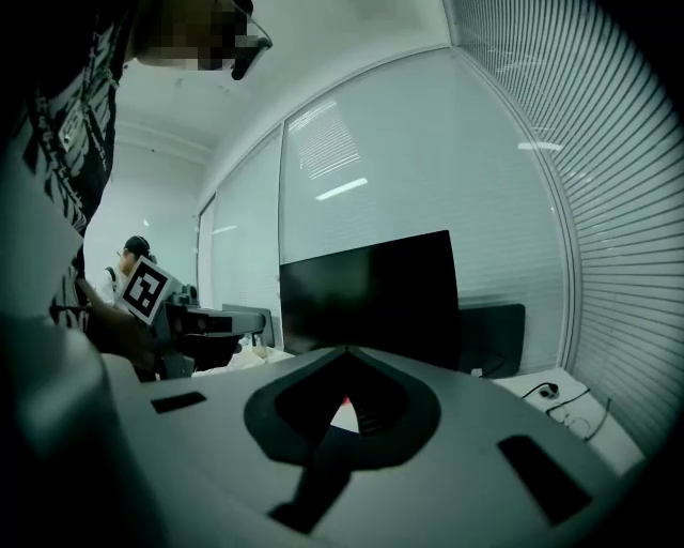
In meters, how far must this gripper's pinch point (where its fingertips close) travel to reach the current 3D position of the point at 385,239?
0.539

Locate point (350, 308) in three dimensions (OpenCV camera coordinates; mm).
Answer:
(15, 112, 456)

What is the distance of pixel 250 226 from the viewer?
3.519 feet

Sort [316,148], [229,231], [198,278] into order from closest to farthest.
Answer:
[316,148]
[229,231]
[198,278]

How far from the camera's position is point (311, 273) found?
546 millimetres

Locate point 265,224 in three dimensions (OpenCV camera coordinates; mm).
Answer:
(-517, -297, 968)

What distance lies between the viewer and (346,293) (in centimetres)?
46.5

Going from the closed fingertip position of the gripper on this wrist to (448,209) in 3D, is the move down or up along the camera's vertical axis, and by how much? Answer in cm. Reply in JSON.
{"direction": "up", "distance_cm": 26.2}

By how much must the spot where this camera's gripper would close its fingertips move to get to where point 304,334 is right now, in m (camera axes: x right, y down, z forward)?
(-0.141, 0.182, 0.445)

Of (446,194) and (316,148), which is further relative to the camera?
(316,148)

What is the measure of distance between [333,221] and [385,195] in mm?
250

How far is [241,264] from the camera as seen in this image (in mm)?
1127

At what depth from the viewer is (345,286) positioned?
467mm

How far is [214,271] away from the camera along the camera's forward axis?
1.473 meters

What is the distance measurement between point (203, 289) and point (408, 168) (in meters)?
2.607

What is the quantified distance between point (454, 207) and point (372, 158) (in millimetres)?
400

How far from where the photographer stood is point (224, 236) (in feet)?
4.408

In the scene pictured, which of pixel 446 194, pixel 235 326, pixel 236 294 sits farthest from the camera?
pixel 236 294

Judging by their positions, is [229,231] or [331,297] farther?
[229,231]

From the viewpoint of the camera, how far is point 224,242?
1.333m

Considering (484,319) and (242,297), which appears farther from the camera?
(242,297)

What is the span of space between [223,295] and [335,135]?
5.164 feet

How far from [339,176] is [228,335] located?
757 mm

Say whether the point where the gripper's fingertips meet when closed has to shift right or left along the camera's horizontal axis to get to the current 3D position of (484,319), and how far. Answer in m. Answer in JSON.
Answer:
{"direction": "right", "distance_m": 0.423}

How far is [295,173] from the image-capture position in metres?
0.855

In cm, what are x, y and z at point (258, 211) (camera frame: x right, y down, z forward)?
(-61.7, -41.5, 102.9)

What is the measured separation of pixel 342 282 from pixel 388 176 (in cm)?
46.5
